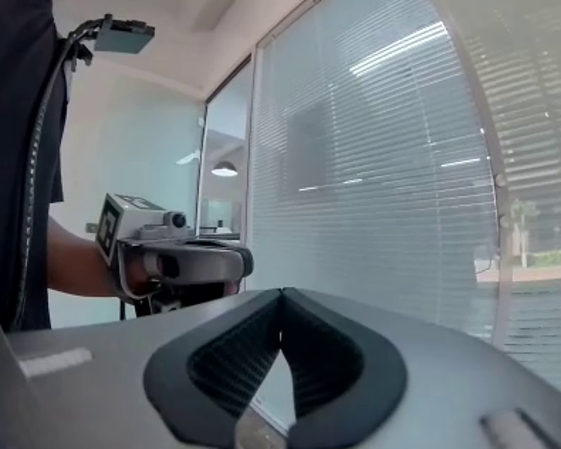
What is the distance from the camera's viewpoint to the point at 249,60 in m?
1.24

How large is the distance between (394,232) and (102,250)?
25.56 inches

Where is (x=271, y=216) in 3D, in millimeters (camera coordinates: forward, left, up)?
(992, 40, 35)

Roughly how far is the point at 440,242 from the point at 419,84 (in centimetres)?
46.0

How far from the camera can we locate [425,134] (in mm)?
496

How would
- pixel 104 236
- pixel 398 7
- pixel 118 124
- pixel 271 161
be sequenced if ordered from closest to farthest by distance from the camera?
1. pixel 104 236
2. pixel 398 7
3. pixel 271 161
4. pixel 118 124

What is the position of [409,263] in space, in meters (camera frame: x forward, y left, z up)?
(0.550, -0.356, -0.118)

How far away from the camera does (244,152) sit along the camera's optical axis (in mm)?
1134

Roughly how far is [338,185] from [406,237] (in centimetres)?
28.9

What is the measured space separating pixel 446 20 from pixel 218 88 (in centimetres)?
171.7

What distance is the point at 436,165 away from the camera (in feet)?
1.58

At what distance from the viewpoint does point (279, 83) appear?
0.97 meters

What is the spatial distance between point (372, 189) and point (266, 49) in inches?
44.70

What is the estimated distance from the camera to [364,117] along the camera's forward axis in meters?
0.64

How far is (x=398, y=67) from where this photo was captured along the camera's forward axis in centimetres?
52.6

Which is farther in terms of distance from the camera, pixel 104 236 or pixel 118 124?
pixel 118 124

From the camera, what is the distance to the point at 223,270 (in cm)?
17.7

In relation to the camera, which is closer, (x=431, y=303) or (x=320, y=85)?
(x=431, y=303)

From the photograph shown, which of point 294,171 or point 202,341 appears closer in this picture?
point 202,341

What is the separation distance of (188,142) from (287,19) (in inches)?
49.99

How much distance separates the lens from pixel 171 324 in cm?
7.3

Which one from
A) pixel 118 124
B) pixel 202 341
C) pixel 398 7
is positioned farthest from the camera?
pixel 118 124

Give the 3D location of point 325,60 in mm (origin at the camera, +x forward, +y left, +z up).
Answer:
(743, -195, 694)
